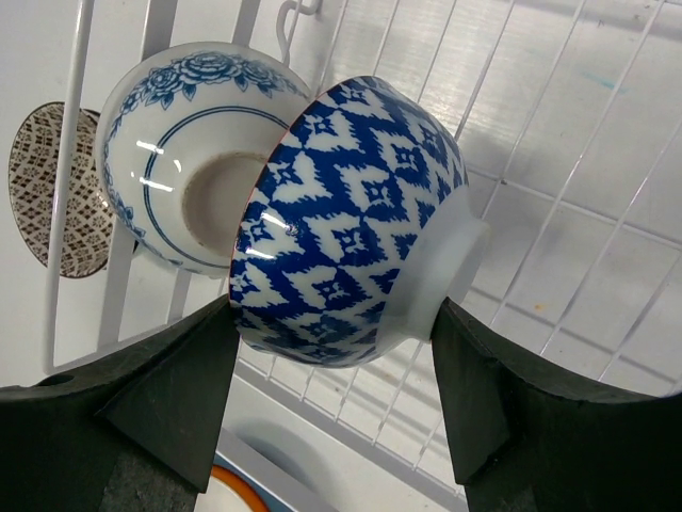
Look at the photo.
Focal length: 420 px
| nearer of point (156, 293) and point (418, 200) | Point (418, 200) |
| more distant: point (327, 495) or point (633, 107) | Point (327, 495) |
| point (541, 124) camera range | 22 centimetres |
